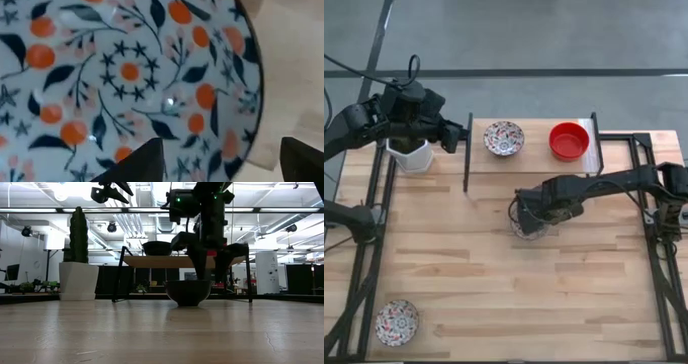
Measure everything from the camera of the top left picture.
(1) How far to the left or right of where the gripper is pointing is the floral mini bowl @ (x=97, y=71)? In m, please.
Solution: Left by 0.064 m.
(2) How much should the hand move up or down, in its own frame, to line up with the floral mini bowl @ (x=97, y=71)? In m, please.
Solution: Up by 0.020 m.
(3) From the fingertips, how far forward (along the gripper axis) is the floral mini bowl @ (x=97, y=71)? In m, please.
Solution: 0.049 m.
